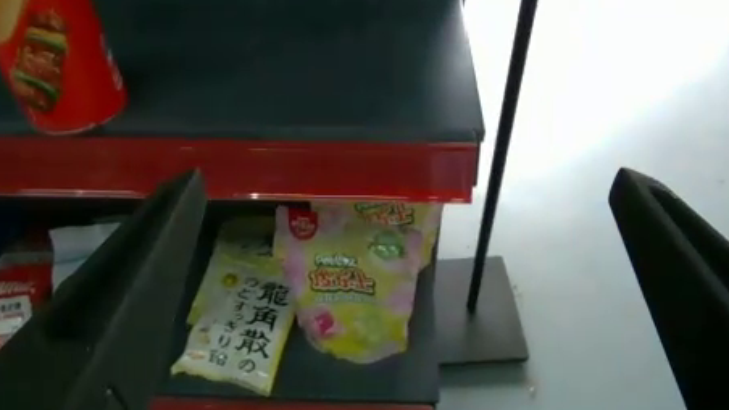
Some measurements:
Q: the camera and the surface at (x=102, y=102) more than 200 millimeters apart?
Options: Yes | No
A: Yes
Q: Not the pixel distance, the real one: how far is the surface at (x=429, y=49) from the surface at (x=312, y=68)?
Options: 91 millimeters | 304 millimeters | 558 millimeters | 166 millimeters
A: 91 millimeters
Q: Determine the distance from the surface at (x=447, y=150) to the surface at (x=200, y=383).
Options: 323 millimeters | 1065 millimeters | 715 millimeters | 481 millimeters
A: 481 millimeters
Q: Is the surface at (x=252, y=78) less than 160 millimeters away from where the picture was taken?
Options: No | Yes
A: No
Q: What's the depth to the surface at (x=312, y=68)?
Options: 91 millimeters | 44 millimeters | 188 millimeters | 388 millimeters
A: 388 millimeters
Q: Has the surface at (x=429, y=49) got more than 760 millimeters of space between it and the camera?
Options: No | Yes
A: No
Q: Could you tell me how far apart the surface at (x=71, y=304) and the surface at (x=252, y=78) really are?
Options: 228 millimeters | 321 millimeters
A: 321 millimeters
